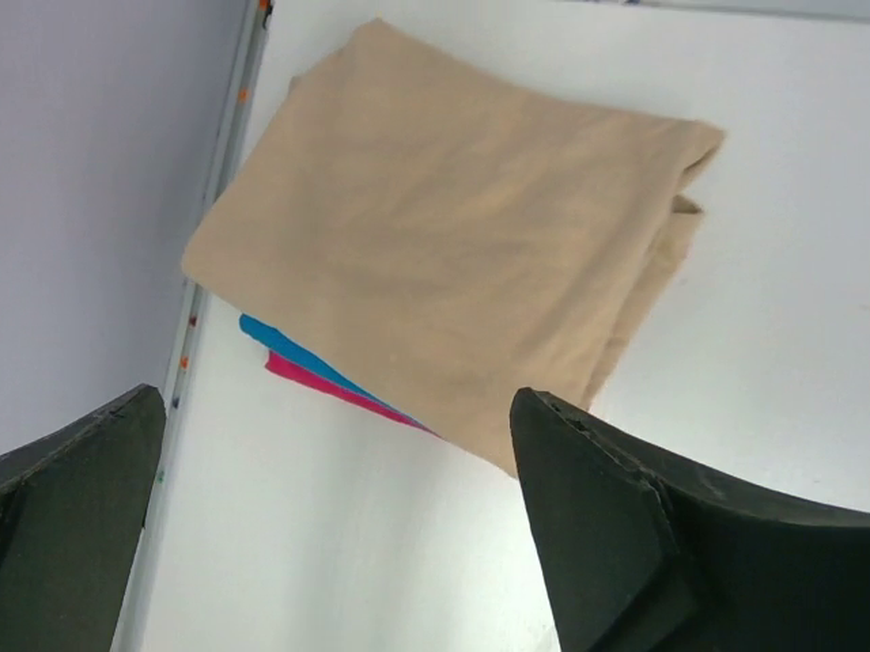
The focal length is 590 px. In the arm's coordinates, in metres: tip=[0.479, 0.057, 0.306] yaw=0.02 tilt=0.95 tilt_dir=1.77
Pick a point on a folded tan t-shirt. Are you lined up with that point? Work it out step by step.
Folded tan t-shirt: at (447, 258)
Where the gripper would land if it went straight down: (439, 375)
Offset right in the picture ≈ 0.005 m
Offset up in the picture ≈ 0.074 m
Picture right, in the arm's axes = (cos(yaw), sin(yaw)) = (cos(0.02), sin(0.02)) = (1.000, 0.020)
Picture up, in the arm's axes = (-sin(yaw), cos(yaw)) = (-0.020, 1.000)
Move = offset right × picture right + offset up × picture up = 0.005 × (1.000, 0.020) + 0.074 × (-0.020, 1.000) = (0.004, 0.074) m
Goal = tip + move = (0.479, 0.057) + (0.004, 0.074) = (0.483, 0.131) m
Length of the move = √(0.004² + 0.074²) = 0.074 m
Lined up (within 0.02 m)? 0.074 ≥ 0.02, so no
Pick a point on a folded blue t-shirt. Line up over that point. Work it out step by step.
Folded blue t-shirt: at (305, 356)
Where the gripper would land if it went straight down: (439, 375)
Offset right in the picture ≈ -0.094 m
Offset up in the picture ≈ 0.012 m
Picture right, in the arm's axes = (cos(yaw), sin(yaw)) = (cos(0.02), sin(0.02)) = (1.000, 0.020)
Picture up, in the arm's axes = (-sin(yaw), cos(yaw)) = (-0.020, 1.000)
Move = offset right × picture right + offset up × picture up = -0.094 × (1.000, 0.020) + 0.012 × (-0.020, 1.000) = (-0.094, 0.010) m
Goal = tip + move = (0.479, 0.057) + (-0.094, 0.010) = (0.385, 0.067) m
Length of the move = √((-0.094)² + 0.010²) = 0.095 m
Lined up before the move (within 0.02 m)? 0.095 ≥ 0.02, so no
